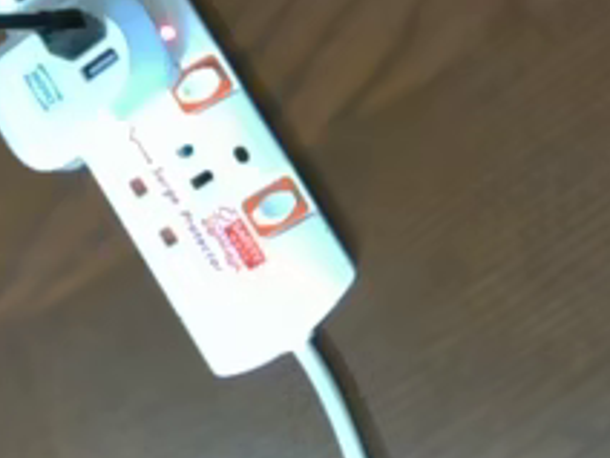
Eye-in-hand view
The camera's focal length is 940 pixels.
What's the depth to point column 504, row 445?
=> About 0.377 m
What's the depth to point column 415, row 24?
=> About 0.380 m
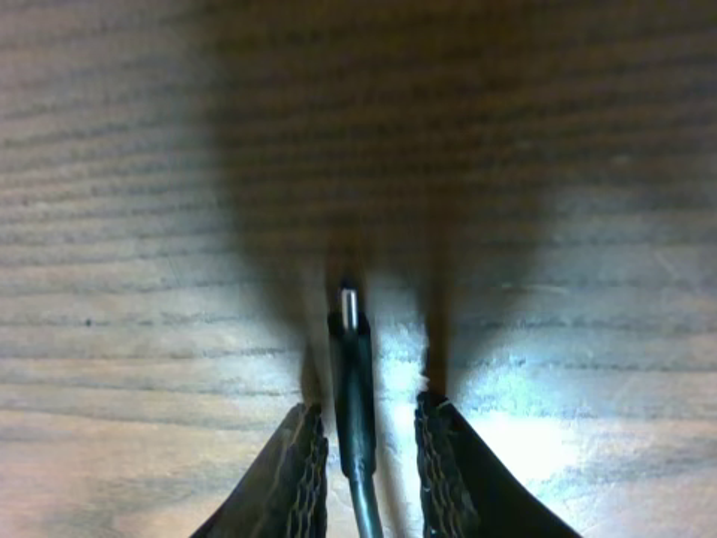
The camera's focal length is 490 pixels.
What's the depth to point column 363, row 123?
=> About 0.068 m
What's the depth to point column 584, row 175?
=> About 0.068 m
